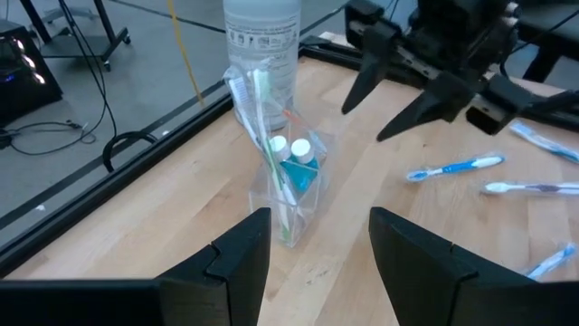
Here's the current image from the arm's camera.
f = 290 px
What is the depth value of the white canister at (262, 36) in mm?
382 mm
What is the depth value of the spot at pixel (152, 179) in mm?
408 mm
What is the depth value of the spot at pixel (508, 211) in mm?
389 mm
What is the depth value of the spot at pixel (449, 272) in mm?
61 mm
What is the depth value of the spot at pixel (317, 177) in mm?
345 mm
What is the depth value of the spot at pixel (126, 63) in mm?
2463 mm
